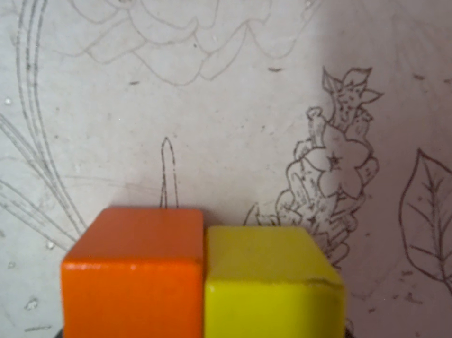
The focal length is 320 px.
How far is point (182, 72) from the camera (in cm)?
9.2
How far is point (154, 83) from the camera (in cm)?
9.2
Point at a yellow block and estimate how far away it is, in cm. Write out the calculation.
Pixel: (272, 328)
Edge pixels: (204, 327), (345, 327)
Size in pixels = 345 - 204 = 141 px
Real size ~ 3.1 cm
Depth = focal length * real size / size in pixels = 320 * 3.1 / 141 = 7.0 cm
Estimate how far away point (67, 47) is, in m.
0.090
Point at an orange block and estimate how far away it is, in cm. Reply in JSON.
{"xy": [134, 317], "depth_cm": 6.8}
